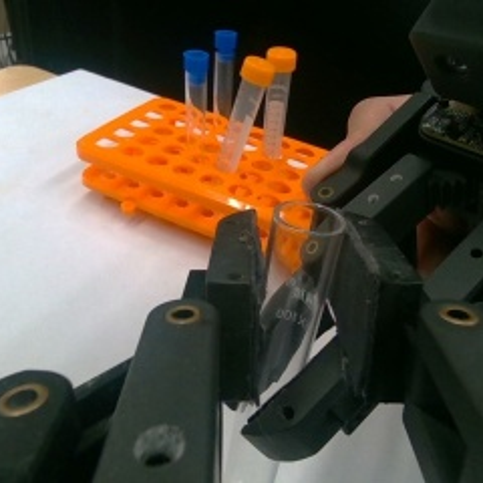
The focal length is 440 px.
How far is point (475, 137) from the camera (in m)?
0.123
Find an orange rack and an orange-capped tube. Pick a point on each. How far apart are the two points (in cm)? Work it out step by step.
Orange rack: at (149, 170), depth ~ 31.2 cm
Orange-capped tube: at (256, 69), depth ~ 27.3 cm
Gap across the image ~ 9.5 cm
Depth gap = 31.2 - 27.3 = 3.9 cm
Straight-line distance = sqrt(gap across the image**2 + depth gap**2) = sqrt(9.5**2 + 3.9**2) = 10.3 cm
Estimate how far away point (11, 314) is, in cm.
25.5
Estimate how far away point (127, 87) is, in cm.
53.3
